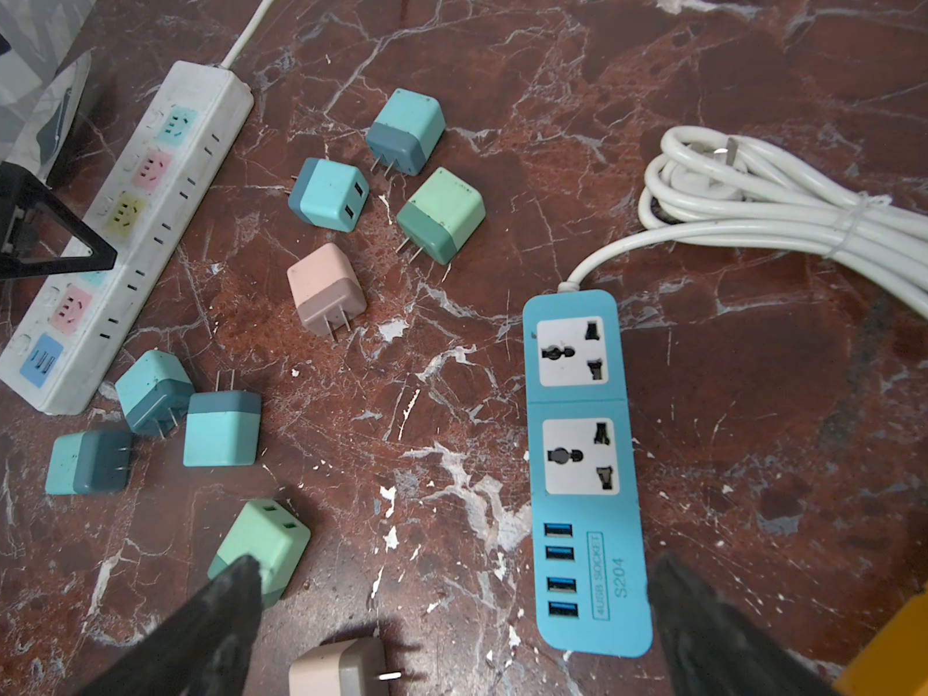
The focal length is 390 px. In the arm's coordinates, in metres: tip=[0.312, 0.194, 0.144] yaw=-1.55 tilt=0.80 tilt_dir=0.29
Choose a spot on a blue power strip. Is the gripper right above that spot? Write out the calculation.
Blue power strip: at (587, 535)
Going straight down, the gripper lands at: (519, 523)
Offset right in the picture ≈ 0.035 m
Offset up in the picture ≈ -0.002 m
Picture right, in the arm's axes = (cos(yaw), sin(yaw)) = (cos(-1.55), sin(-1.55)) = (0.021, -1.000)
Picture up, in the arm's axes = (-sin(yaw), cos(yaw)) = (1.000, 0.021)
Move = offset right × picture right + offset up × picture up = 0.035 × (0.021, -1.000) + (-0.002) × (1.000, 0.021) = (-0.001, -0.035) m
Target = tip + move = (0.312, 0.194) + (-0.001, -0.035) = (0.311, 0.159) m
Length of the move = √((-0.001)² + (-0.035)²) = 0.035 m
Lined up (within 0.02 m)? 0.035 ≥ 0.02, so no
